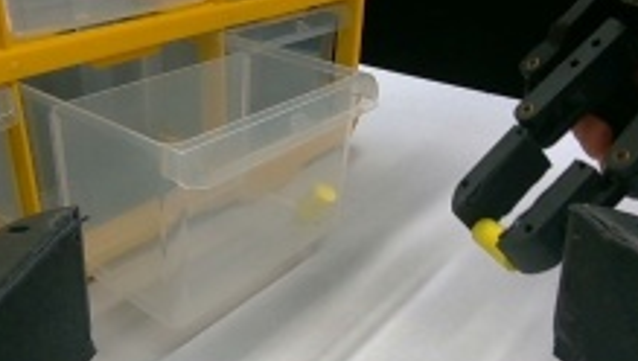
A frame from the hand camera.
Question: Along the viewing direction, how far away is pixel <117, 141>, in cm?
Answer: 21.6 centimeters

Question: Along the viewing direction, how far away is pixel <123, 167>, in cm?
Answer: 22.1 centimeters

Question: Along the viewing direction, how far away is pixel <263, 257>, in cm?
Answer: 28.5 centimeters

Question: Along the viewing direction, how far away is pixel <196, 211>, in cm?
Answer: 22.8 centimeters

Question: Along the viewing direction, how far away is pixel <292, 324>, in cm?
Answer: 28.8 centimeters

